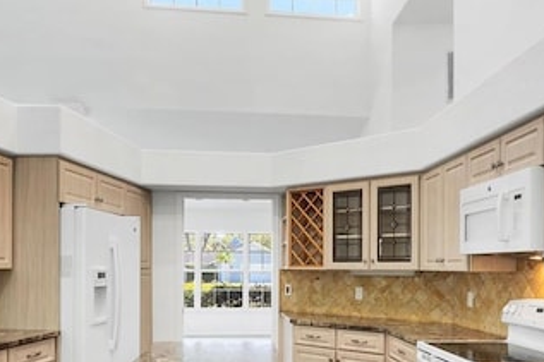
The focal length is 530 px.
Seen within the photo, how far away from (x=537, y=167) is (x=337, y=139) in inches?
137

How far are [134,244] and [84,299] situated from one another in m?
0.85

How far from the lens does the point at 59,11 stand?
5.26 m

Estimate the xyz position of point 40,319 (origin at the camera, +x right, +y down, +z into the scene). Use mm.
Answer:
(-1588, 961, 3559)

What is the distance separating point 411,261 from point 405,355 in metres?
0.84

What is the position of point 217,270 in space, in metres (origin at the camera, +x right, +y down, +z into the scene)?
(-0.92, 1.53, 8.82)

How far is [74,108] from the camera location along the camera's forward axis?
537cm

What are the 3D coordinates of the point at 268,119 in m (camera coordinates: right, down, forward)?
(-0.03, -0.61, 5.64)

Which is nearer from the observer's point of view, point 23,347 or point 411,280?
point 23,347

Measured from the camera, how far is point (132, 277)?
4.25 m

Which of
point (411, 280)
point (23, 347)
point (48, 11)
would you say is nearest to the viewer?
point (23, 347)

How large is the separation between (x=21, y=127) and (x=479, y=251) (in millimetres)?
3043

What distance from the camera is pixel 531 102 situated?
255cm

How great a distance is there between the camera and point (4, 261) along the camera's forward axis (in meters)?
3.55

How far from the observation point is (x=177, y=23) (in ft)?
17.7

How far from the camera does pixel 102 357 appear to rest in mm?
3747

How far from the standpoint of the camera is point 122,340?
4.01 meters

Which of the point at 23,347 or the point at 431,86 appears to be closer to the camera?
the point at 23,347

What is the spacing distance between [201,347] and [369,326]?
5.48 ft

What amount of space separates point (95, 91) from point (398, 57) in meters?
2.91

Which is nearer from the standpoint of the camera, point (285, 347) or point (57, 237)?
point (57, 237)

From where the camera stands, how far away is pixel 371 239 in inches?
169

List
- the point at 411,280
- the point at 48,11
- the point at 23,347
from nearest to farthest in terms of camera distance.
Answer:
the point at 23,347, the point at 411,280, the point at 48,11
